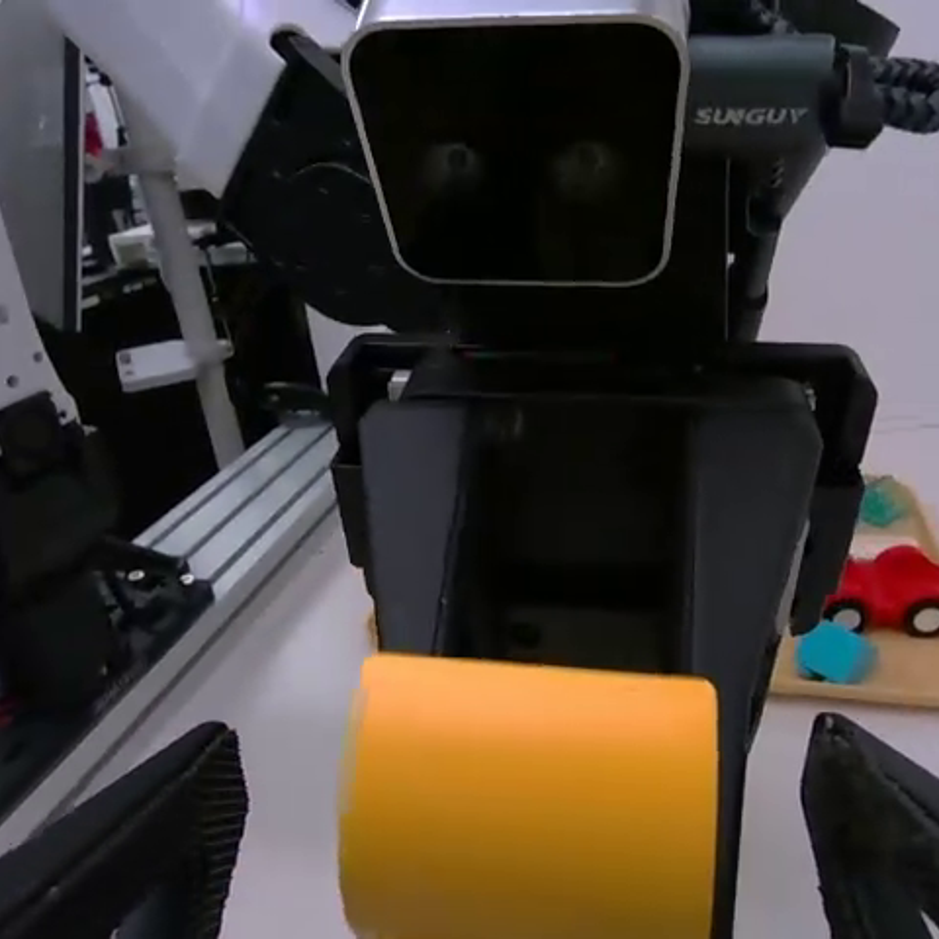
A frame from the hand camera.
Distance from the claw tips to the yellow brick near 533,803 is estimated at 1.4 inches.
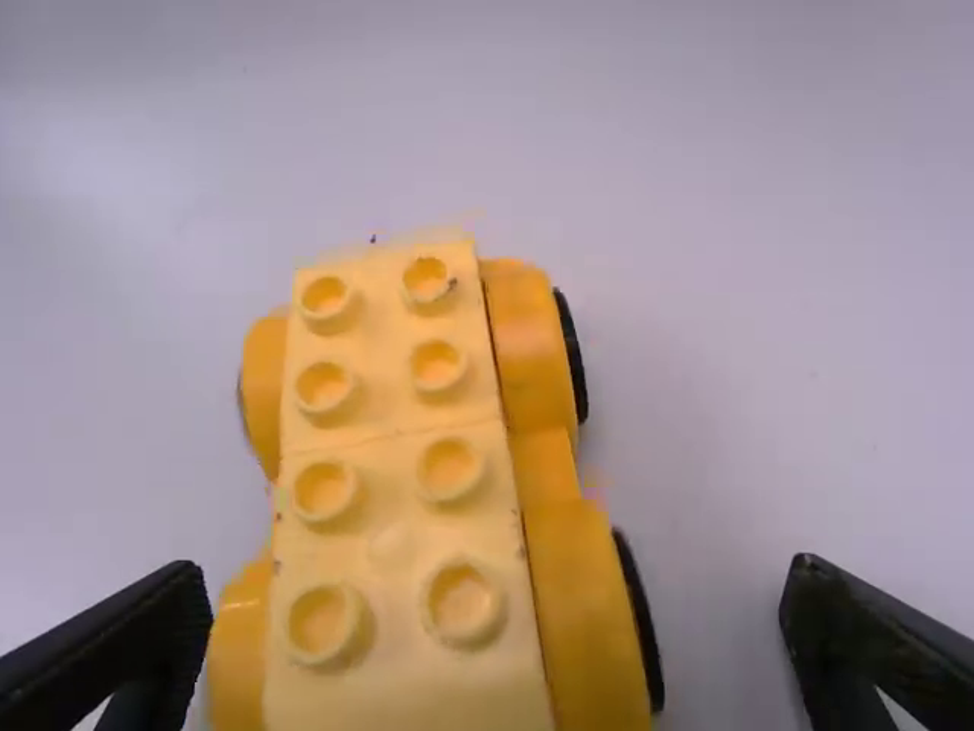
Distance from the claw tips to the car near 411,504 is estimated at 1.1 inches.
